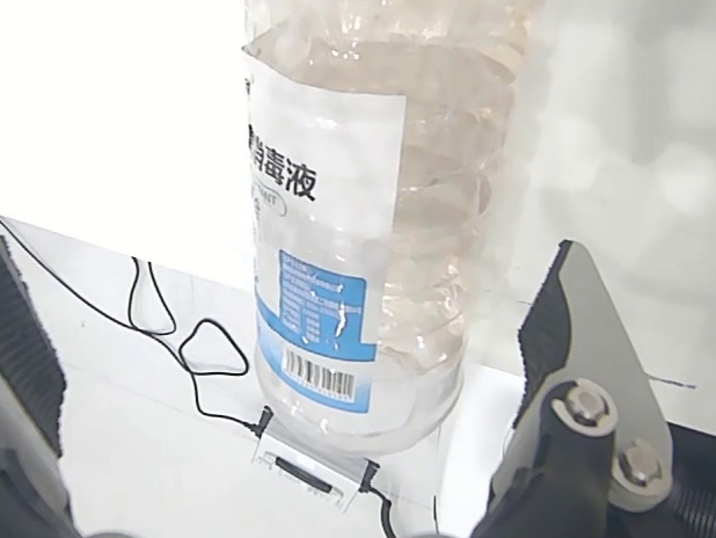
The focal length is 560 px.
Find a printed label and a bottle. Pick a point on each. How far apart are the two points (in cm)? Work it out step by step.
Printed label: at (323, 151), depth ≈ 11.0 cm
Bottle: at (391, 2), depth ≈ 9.5 cm
Offset across the image ≈ 2.6 cm
Depth offset = 11.0 - 9.5 = 1.5 cm
Total distance = sqrt(offset across the image^2 + depth offset^2) = sqrt(2.6^2 + 1.5^2) = 3.0 cm
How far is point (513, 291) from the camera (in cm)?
18.4
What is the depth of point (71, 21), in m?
0.21
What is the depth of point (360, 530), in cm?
129.6
